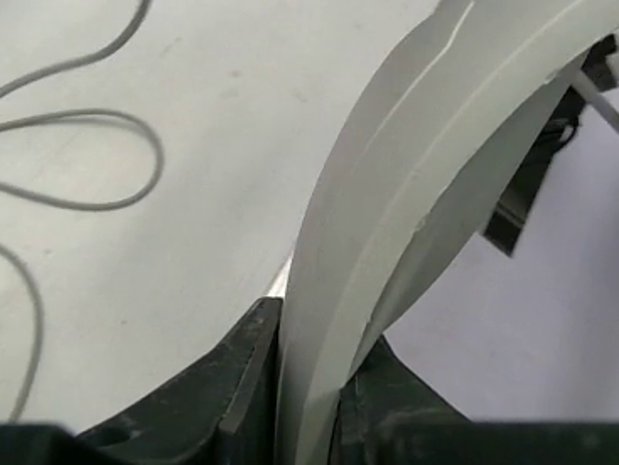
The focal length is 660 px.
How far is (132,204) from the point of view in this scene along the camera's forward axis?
45.5 cm

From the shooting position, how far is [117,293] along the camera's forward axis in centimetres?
43.6

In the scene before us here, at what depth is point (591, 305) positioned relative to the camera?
57.7 centimetres

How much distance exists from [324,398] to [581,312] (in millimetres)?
536

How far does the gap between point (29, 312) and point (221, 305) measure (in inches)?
4.77

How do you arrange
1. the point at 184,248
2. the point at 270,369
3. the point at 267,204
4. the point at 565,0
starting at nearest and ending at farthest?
1. the point at 565,0
2. the point at 270,369
3. the point at 184,248
4. the point at 267,204

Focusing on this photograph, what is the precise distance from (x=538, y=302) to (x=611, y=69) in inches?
8.14

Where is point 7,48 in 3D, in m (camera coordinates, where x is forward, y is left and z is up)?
(0.453, 0.202, 0.124)

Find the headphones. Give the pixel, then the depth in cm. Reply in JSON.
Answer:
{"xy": [387, 171], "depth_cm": 9.1}

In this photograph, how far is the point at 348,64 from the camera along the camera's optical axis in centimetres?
55.0

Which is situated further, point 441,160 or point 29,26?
point 29,26

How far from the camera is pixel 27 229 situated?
42.7 cm

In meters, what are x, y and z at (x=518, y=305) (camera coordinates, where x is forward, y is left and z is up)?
(0.548, -0.176, -0.062)

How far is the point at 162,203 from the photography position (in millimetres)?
463

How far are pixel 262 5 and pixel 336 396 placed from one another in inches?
19.24

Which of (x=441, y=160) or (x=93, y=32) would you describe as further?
(x=93, y=32)

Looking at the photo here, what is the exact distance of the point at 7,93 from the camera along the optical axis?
1.458 ft

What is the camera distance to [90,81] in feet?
1.534
